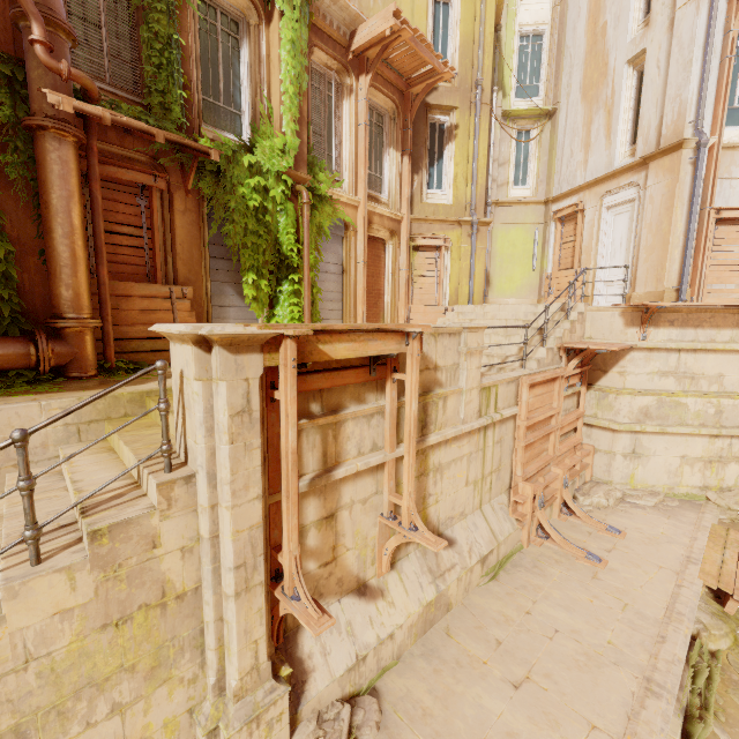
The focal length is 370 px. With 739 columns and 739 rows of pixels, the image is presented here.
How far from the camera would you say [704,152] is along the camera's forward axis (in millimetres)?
10180

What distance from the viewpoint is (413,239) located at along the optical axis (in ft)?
42.7

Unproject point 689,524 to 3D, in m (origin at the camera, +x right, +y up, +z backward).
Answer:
(7.48, -3.63, -8.62)

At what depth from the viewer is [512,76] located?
51.6 feet

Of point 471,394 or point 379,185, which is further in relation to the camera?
point 379,185

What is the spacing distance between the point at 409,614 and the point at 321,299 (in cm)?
763

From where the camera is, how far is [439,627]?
5656 millimetres

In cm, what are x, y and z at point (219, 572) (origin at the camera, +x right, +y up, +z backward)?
(-137, -185, -338)

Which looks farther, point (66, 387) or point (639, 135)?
point (639, 135)

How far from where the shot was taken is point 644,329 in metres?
9.41

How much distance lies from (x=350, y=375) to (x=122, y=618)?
300 centimetres

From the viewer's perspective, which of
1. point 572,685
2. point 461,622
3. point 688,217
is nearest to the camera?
point 572,685

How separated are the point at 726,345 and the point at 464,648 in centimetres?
963

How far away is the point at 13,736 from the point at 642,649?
7146 mm

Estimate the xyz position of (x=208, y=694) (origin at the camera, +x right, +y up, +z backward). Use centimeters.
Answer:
(-154, -311, -354)

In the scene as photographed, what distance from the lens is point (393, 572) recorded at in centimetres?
543

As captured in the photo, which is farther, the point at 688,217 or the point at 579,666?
the point at 688,217

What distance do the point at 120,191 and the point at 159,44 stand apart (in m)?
2.77

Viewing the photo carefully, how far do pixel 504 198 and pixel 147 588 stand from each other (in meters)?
18.0

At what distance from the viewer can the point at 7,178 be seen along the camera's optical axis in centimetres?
544

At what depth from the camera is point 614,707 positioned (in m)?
4.53

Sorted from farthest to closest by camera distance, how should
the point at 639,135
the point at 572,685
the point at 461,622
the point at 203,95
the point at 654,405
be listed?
the point at 639,135
the point at 654,405
the point at 203,95
the point at 461,622
the point at 572,685

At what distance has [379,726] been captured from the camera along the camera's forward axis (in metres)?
4.26
